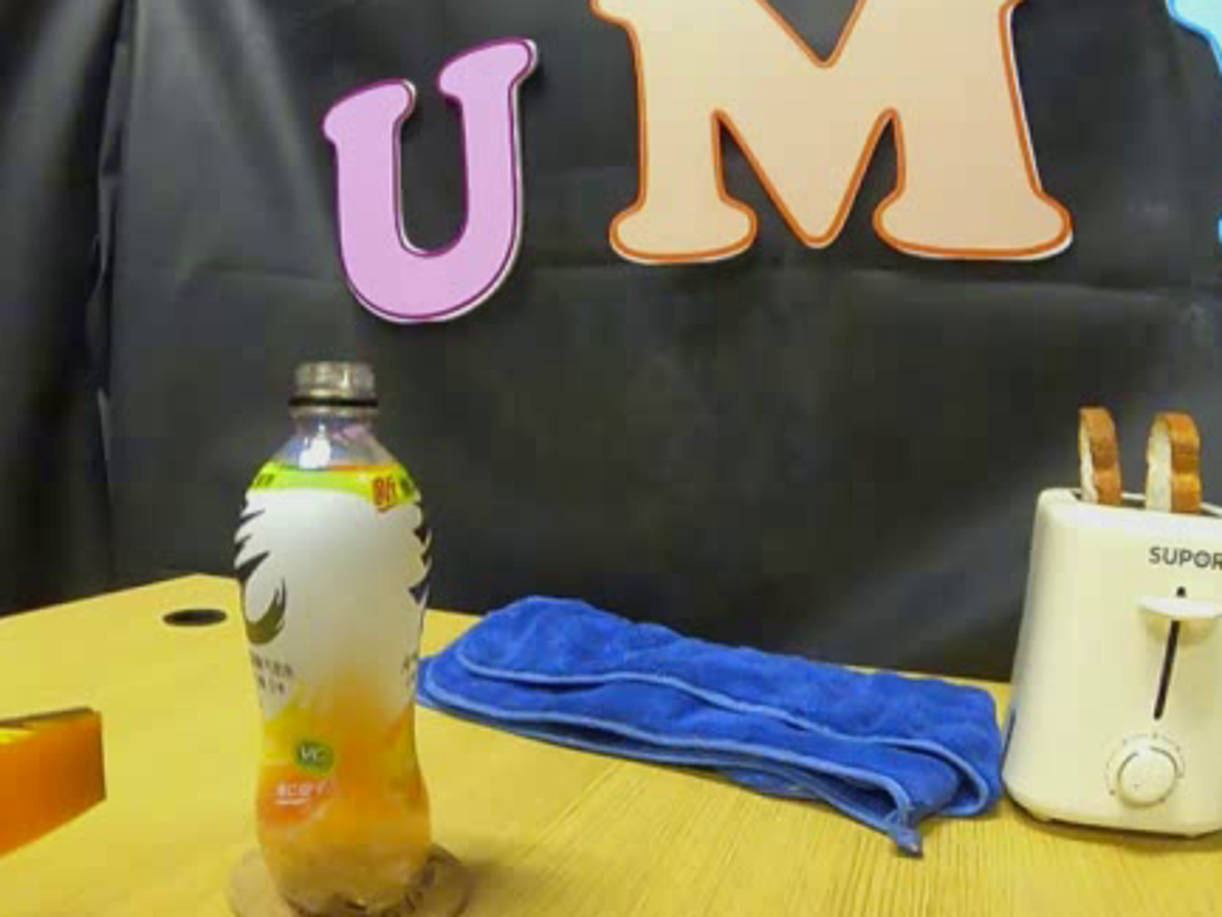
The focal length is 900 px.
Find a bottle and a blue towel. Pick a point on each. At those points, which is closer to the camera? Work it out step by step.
Bottle: pixel (328, 526), depth ~ 25.6 cm
Blue towel: pixel (867, 743), depth ~ 42.3 cm
Comparison: 25.6 < 42.3
Answer: bottle
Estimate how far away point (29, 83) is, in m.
0.953
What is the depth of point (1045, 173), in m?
0.553
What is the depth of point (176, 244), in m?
1.049
